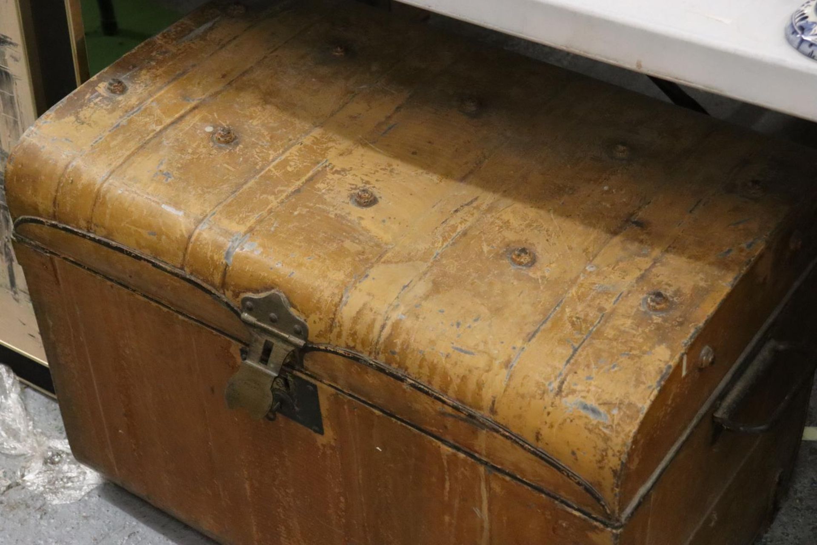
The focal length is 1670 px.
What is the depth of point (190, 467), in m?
1.800
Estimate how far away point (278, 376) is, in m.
1.592
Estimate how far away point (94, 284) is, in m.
1.711
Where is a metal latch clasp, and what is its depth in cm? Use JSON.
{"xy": [265, 352], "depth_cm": 158.9}
